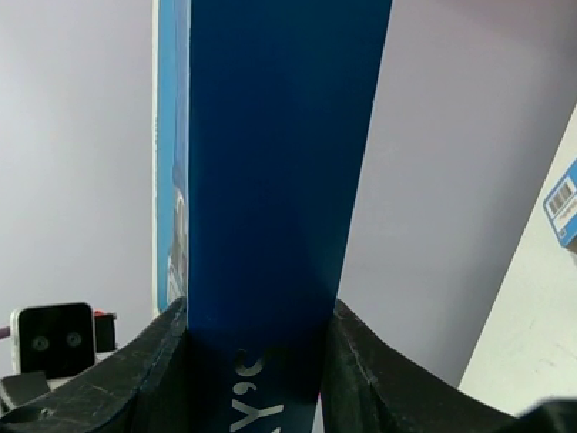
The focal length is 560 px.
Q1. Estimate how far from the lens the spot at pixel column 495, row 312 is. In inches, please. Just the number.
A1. 22.9

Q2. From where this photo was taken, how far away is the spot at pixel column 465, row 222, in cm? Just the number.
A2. 62.8

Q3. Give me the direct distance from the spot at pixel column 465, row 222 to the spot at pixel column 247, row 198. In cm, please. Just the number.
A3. 56.3

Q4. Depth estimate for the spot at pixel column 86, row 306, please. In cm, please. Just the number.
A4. 32.3

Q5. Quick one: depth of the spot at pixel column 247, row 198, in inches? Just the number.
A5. 4.1

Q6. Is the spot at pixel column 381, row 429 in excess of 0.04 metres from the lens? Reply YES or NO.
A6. YES

